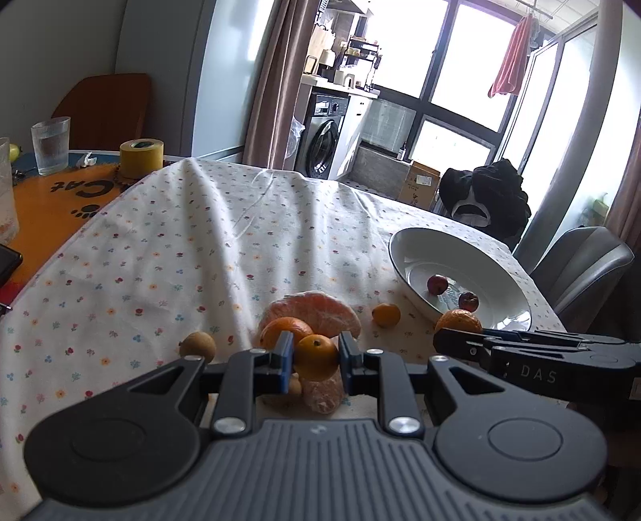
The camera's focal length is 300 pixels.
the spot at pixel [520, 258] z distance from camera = 119 cm
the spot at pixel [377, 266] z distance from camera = 36 cm
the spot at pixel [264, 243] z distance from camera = 34 cm
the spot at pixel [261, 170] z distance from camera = 54 cm
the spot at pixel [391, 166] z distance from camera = 264 cm
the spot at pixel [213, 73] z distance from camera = 79 cm
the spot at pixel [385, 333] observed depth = 27 cm
